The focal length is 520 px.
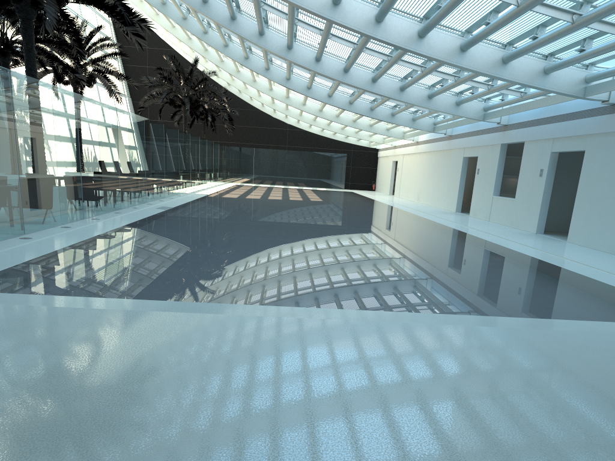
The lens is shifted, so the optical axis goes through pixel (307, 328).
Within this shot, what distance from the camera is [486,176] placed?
19.1 meters

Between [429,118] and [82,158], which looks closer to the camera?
[82,158]

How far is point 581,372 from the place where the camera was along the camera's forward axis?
4.14m

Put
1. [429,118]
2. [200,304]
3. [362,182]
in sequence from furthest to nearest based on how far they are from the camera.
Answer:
1. [362,182]
2. [429,118]
3. [200,304]

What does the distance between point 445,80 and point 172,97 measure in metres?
18.2

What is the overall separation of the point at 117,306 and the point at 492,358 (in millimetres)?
3588

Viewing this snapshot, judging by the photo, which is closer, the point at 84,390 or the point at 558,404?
the point at 84,390

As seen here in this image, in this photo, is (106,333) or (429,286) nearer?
(106,333)

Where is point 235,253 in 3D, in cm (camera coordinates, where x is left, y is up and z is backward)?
(123, 126, -890)

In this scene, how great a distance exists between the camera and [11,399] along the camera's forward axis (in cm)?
310

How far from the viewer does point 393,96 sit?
17029 millimetres

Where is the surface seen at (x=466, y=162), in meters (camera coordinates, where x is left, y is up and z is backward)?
(-6.59, 6.88, -21.74)

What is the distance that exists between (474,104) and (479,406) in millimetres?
16479

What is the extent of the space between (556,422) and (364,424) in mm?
1223

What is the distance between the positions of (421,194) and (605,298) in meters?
22.0

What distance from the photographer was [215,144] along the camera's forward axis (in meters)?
34.0

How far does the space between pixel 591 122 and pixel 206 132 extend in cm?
3284

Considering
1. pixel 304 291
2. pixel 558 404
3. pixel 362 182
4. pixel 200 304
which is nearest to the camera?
pixel 558 404

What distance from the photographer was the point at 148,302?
18.0 ft

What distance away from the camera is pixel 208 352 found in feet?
13.4

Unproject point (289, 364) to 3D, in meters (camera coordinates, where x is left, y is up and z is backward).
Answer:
(0.13, -0.27, -3.93)

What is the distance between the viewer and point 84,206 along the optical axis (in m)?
11.9

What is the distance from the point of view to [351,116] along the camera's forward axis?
93.6 feet
